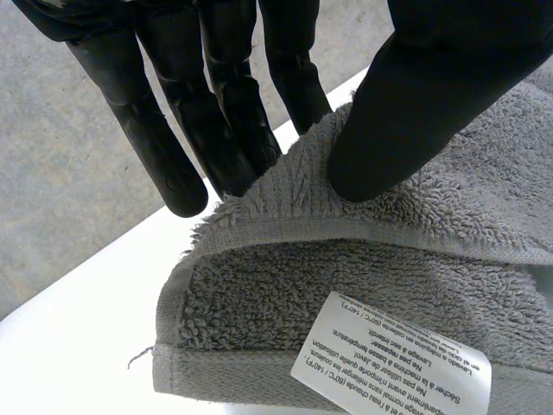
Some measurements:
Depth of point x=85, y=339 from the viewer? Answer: 39.4 cm.
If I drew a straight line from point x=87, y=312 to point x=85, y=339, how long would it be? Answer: It comes to 6.2 cm.
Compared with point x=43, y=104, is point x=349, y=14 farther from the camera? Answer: Yes
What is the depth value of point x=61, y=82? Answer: Depth: 55.4 cm.
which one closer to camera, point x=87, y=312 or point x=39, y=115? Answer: Should be point x=87, y=312.
